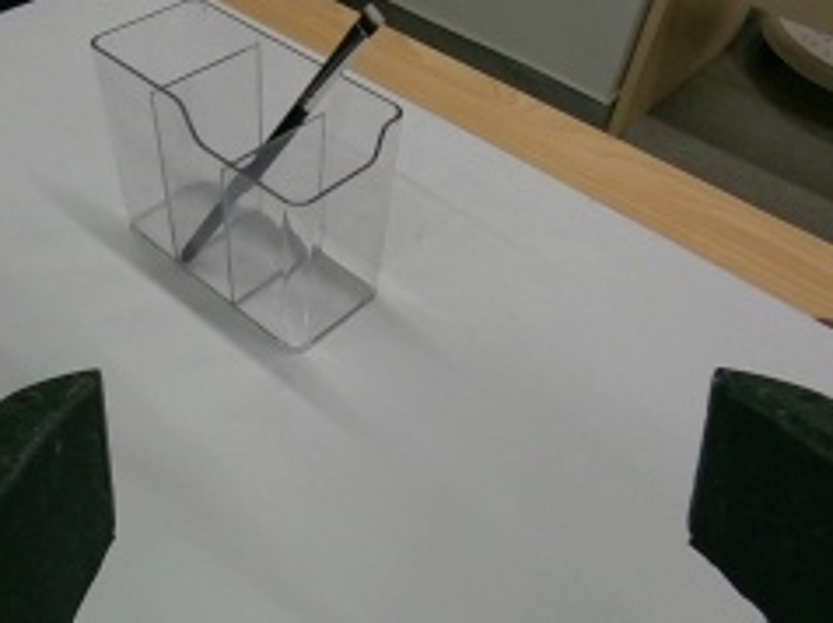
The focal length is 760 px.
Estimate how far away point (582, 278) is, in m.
0.39
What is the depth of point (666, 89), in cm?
161.0
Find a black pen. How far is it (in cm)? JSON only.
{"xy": [369, 22], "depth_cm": 28.9}
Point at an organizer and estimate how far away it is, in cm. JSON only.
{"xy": [204, 78], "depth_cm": 32.1}
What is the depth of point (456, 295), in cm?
37.3
